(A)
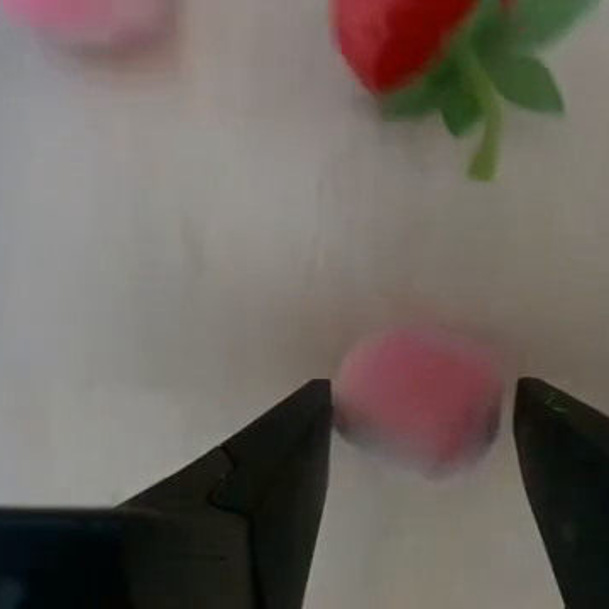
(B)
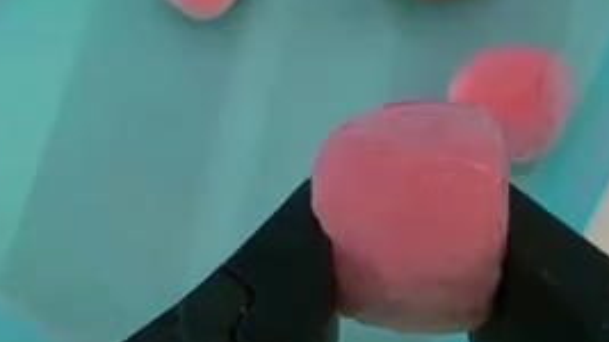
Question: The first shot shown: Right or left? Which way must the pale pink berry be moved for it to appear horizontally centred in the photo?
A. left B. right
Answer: A

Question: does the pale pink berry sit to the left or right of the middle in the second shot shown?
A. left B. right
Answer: B

